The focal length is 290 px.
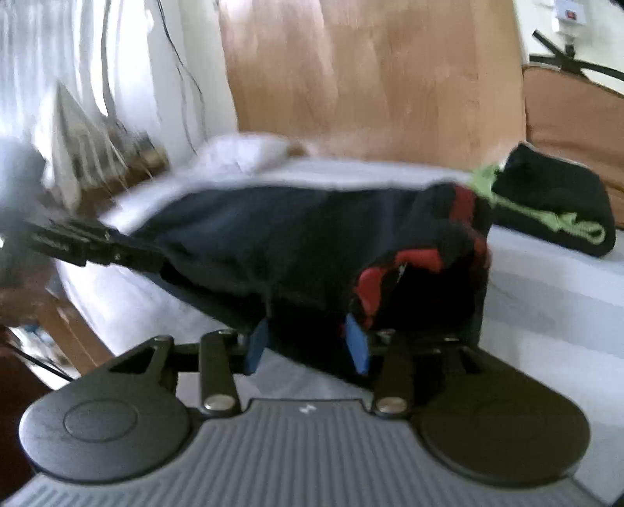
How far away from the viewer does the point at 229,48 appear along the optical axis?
70.6 centimetres

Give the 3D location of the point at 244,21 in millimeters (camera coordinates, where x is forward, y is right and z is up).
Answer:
(627, -177, 658)

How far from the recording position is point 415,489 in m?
0.032

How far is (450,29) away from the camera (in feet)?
1.267

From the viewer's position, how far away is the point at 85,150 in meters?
0.695

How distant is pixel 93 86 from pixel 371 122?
1.210 m

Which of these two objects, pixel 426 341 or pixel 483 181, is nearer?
pixel 426 341

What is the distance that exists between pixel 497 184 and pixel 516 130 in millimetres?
231

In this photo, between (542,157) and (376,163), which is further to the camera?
(376,163)

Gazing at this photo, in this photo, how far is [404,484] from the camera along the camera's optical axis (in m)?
0.033

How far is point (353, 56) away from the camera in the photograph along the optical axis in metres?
0.537

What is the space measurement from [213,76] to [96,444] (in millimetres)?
1012

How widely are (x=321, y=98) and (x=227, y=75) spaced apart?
0.355 metres

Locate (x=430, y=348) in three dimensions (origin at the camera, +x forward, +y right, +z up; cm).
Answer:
(8.0, 3.8, -3.0)

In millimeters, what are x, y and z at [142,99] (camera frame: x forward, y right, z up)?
(849, -611, 567)

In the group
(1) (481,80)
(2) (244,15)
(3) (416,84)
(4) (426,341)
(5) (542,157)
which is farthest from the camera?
(2) (244,15)

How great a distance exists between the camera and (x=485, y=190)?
327 mm

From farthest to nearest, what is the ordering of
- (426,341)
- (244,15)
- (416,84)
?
(244,15) → (416,84) → (426,341)

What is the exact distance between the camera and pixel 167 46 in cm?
71.4

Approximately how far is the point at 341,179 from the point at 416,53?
1.064 ft

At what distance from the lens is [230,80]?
769 millimetres

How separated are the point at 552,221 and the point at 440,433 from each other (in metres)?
0.319

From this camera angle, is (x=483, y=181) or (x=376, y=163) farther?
(x=376, y=163)
